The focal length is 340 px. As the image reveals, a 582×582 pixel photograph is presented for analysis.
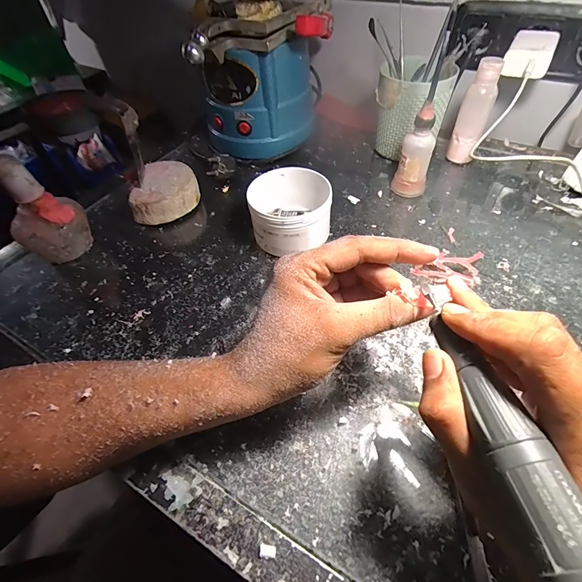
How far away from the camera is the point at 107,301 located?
1.188 feet

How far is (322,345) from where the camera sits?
0.199 metres

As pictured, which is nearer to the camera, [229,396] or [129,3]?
[229,396]

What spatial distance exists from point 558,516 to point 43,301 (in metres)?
0.449

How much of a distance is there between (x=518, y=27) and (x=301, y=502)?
61.8 cm

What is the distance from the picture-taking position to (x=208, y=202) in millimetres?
474

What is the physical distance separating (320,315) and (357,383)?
115 millimetres

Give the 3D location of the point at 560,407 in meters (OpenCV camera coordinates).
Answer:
(0.107, 0.046, 0.134)

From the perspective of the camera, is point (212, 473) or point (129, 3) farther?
point (129, 3)

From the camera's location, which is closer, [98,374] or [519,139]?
[98,374]

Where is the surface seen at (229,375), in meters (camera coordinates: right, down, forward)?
(-0.039, 0.054, 0.217)

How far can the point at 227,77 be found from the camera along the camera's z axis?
0.447 metres

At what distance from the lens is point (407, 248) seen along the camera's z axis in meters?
0.210

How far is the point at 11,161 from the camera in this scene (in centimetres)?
32.0

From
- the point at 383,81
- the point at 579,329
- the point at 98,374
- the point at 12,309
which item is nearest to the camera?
the point at 98,374

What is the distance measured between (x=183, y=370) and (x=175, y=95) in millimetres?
983

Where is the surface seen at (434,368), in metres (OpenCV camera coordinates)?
(0.072, 0.039, 0.169)

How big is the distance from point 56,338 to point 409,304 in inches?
13.23

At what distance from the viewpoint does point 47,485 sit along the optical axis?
0.223m

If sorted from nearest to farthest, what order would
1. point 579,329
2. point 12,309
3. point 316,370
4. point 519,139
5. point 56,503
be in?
point 316,370, point 579,329, point 12,309, point 519,139, point 56,503

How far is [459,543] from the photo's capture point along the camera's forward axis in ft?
0.716

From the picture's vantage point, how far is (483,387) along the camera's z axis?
154 mm

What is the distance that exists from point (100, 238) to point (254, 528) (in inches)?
14.76
